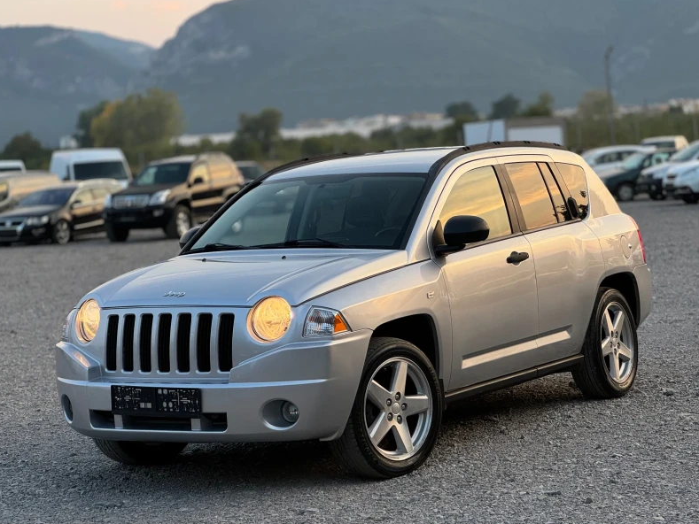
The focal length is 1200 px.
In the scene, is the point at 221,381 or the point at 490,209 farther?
the point at 490,209

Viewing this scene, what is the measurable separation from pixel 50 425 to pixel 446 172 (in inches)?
126

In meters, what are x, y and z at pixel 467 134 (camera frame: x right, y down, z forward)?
(6.07, -6.55, 61.98)

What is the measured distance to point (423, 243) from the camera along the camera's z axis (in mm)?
6594

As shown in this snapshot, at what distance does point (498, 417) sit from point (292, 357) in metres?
2.33

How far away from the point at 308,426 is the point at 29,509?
1.45 m

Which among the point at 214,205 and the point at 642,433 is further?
the point at 214,205

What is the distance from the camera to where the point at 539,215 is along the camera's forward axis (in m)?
7.62

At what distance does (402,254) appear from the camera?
644cm

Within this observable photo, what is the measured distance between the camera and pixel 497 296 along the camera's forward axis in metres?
6.89

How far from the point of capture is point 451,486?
594 centimetres

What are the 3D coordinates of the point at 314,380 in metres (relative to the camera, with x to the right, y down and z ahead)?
(-0.16, 0.56, 5.72)

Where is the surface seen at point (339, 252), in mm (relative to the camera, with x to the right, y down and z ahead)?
(-53, -51, 6555)

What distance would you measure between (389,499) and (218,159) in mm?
25952

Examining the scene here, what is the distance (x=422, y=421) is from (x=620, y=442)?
122 cm

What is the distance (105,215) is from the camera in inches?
1174

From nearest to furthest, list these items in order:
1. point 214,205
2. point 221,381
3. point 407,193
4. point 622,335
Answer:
point 221,381 → point 407,193 → point 622,335 → point 214,205

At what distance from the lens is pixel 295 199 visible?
24.5 ft

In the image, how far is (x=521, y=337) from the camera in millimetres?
7106

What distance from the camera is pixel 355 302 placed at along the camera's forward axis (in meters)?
5.93

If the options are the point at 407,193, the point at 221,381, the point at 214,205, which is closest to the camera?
the point at 221,381

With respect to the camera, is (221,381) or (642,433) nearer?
(221,381)

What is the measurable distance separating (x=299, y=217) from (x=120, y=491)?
2.00 meters
